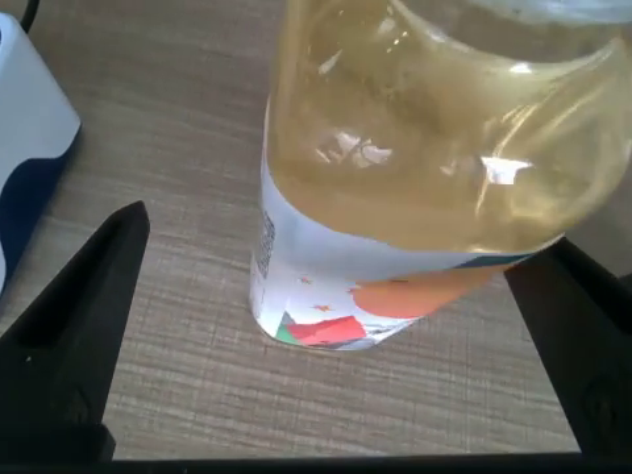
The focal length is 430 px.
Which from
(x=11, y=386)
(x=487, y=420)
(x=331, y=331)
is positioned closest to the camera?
(x=11, y=386)

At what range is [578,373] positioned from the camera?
0.089 meters

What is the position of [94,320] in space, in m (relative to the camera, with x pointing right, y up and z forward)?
(-0.043, -0.016, 0.080)

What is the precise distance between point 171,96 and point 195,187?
5.3cm

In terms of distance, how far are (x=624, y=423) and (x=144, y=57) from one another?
0.767 ft

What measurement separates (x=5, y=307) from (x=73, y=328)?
11.6cm

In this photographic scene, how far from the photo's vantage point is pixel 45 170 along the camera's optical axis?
0.170m

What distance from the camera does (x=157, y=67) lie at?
21.4 centimetres

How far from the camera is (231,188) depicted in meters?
0.195

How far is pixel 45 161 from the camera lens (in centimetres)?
16.8

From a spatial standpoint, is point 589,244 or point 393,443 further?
point 589,244

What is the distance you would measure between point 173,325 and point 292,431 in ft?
0.202

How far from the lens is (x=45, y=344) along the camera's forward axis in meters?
0.073

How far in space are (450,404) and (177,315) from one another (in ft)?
0.378

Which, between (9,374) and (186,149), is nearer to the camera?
(9,374)

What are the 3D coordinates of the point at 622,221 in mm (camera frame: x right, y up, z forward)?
(150, 7, 223)

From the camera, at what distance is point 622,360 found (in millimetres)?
78

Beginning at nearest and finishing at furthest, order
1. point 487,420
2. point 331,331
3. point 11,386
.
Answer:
point 11,386
point 331,331
point 487,420

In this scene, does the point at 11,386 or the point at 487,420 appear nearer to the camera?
the point at 11,386

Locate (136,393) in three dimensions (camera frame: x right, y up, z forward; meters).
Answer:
(-0.068, -0.059, 0.156)

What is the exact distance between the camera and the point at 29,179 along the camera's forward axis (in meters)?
0.161

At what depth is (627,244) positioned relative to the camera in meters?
0.219

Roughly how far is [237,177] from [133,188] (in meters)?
0.047
